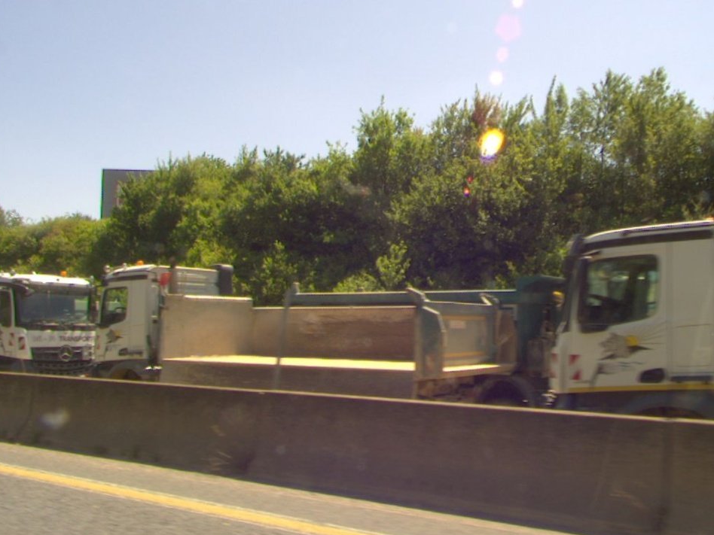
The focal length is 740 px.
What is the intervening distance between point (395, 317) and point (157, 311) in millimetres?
4818

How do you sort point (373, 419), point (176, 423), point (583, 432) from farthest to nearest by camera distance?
point (176, 423) → point (373, 419) → point (583, 432)

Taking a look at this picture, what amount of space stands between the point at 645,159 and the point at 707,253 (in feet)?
92.2

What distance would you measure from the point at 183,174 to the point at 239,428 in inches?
2008

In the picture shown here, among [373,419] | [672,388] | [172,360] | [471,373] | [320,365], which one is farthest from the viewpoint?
[172,360]

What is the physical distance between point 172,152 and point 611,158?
36.4m

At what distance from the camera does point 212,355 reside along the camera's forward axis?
1549 centimetres

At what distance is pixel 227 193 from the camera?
54.0 meters

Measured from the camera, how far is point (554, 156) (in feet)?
119

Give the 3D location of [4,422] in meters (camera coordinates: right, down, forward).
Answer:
(-4.54, 1.95, 9.98)

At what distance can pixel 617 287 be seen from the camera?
25.8 ft

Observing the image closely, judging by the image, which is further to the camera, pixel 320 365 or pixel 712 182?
pixel 712 182

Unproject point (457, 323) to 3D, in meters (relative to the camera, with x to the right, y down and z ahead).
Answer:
(1.66, 0.89, 11.96)

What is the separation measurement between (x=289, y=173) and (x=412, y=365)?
35470 mm

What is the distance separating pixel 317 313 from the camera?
15.5 meters

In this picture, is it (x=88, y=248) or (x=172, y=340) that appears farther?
(x=88, y=248)

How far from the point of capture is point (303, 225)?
42.4 m

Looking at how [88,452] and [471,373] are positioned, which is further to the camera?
[471,373]

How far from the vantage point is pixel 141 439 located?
840 centimetres

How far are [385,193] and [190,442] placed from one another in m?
35.9

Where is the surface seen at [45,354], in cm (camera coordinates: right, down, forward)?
(-722, 196, 1794)

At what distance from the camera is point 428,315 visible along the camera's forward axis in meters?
10.9

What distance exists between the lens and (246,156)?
5466 cm
